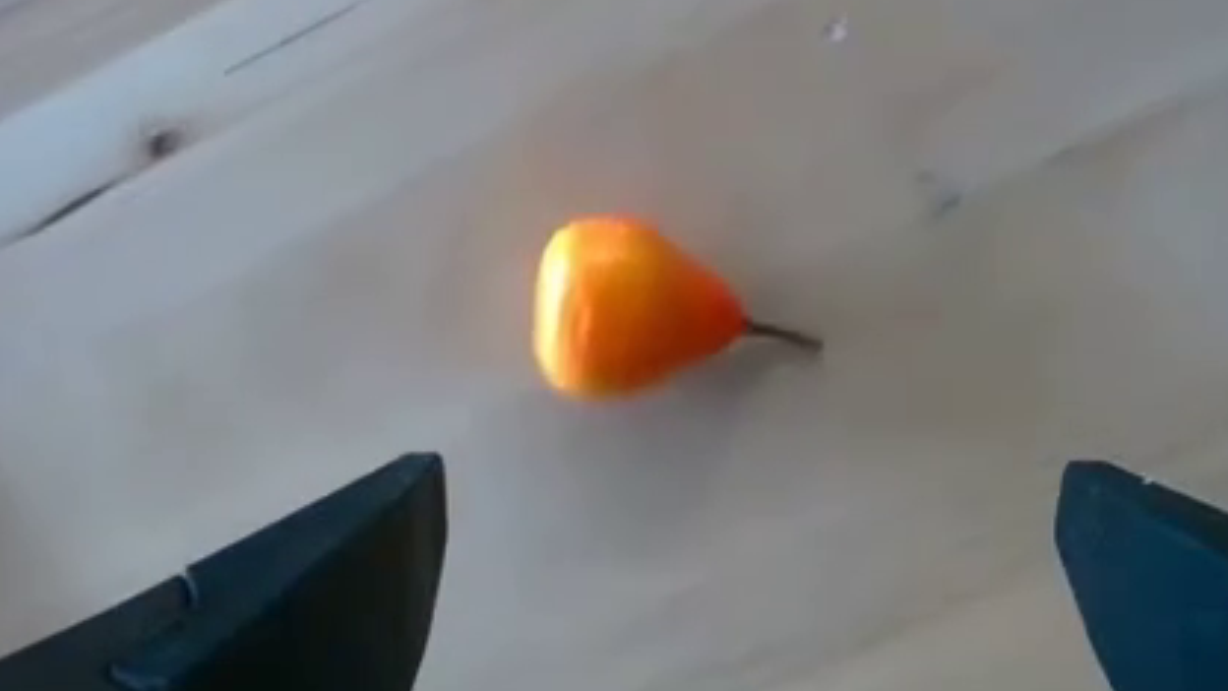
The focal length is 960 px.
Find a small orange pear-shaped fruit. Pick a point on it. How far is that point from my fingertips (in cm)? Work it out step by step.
Where the fingertips would meet: pixel (753, 518), depth ≈ 11.0 cm
Small orange pear-shaped fruit: pixel (630, 308), depth ≈ 14.8 cm
Forward = object depth - fingertip depth = 14.8 - 11.0 = 3.8 cm
Right of the fingertips ≈ -1.5 cm
Down from the fingertips ≈ -2.6 cm
Distance = √(forward² + right² + down²) = √(3.8² + (-1.5)² + (-2.6)²) = 4.8 cm
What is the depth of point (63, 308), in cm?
18.1
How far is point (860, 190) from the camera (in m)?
0.168
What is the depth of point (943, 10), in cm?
16.2
